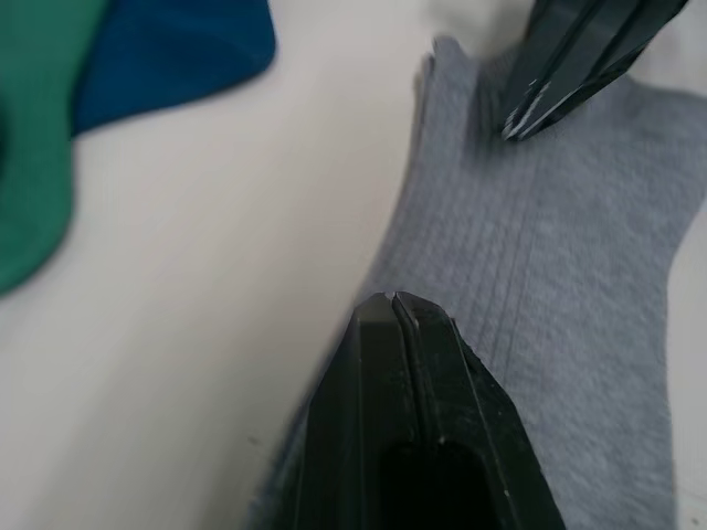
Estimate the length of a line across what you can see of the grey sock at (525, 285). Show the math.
Actual span ~ 8.9 cm
Edges: (372, 271), (666, 298)
Apparent span = sqrt((666 - 372)**2 + (298 - 271)**2) = 295 px
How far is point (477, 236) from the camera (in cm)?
11.7
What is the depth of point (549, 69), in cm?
11.7
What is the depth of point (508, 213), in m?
0.122
